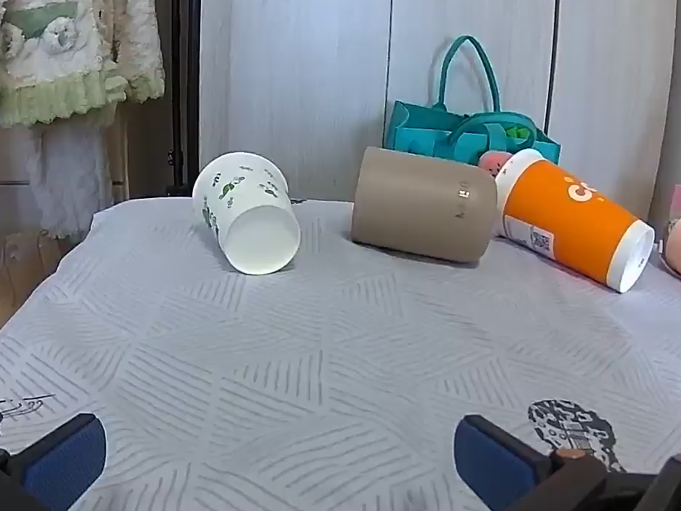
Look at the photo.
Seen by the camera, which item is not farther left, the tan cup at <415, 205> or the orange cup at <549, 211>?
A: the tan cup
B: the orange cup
B
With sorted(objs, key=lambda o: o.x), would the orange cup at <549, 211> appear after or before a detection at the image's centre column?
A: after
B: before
A
